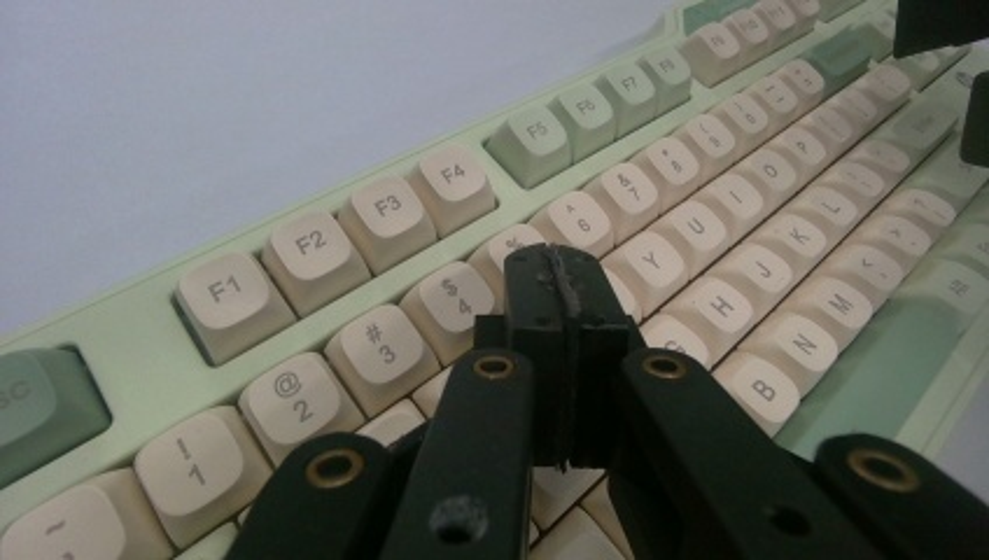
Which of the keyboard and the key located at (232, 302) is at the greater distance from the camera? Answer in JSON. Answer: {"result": "keyboard"}
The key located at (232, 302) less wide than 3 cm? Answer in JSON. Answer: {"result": true}
